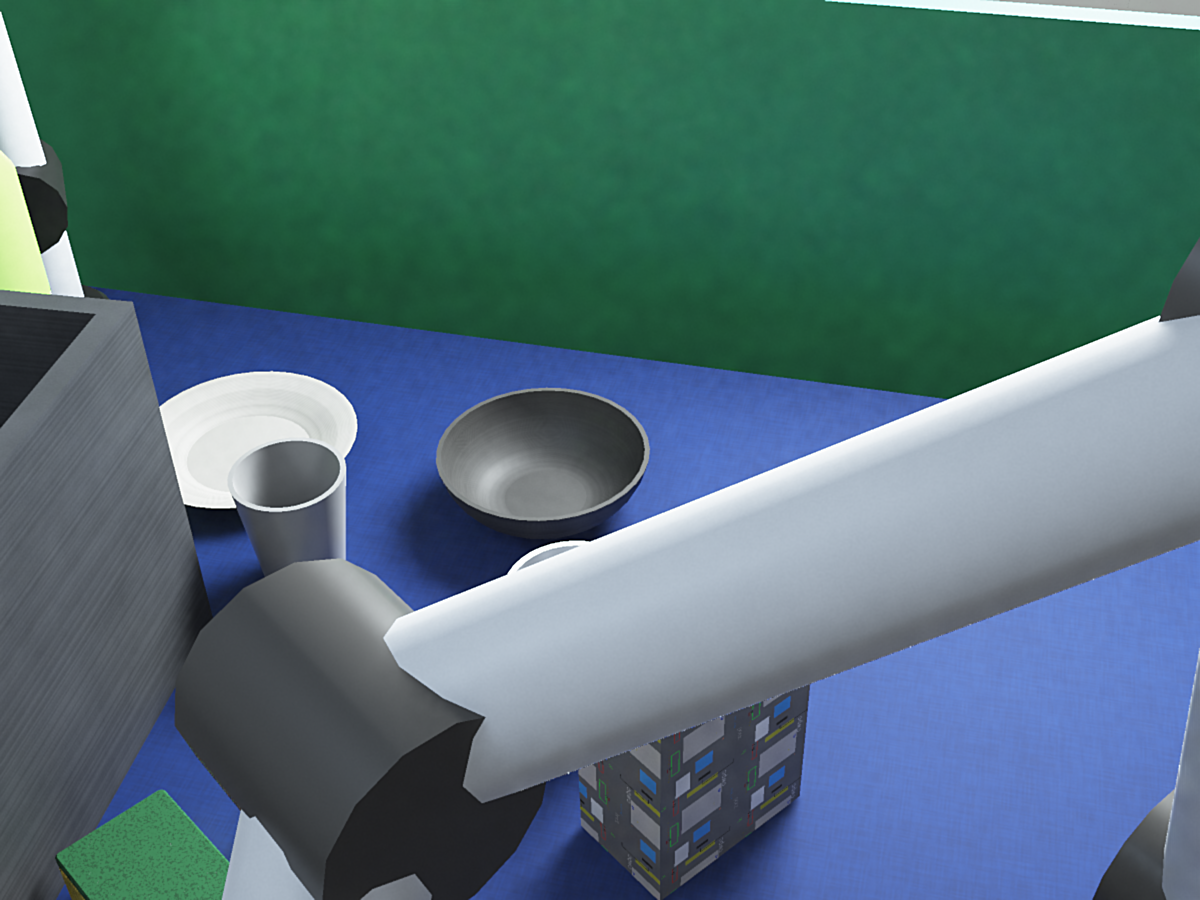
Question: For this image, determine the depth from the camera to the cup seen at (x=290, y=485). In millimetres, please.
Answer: Somewhere near 898 millimetres.

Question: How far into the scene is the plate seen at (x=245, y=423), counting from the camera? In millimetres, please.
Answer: Close to 1021 millimetres.

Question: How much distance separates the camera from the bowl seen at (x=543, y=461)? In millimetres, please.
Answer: About 981 millimetres from the camera.

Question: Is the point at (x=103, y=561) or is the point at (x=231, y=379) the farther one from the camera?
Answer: The point at (x=231, y=379).

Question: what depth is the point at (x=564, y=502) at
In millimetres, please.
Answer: 949 millimetres, roughly.

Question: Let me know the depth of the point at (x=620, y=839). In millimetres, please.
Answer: 725 millimetres.

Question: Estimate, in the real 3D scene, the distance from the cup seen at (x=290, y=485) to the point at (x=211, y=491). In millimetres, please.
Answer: About 89 millimetres, straight-line.

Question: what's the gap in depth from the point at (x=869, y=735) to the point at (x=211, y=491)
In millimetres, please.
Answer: The point at (x=211, y=491) is farther by 162 millimetres.

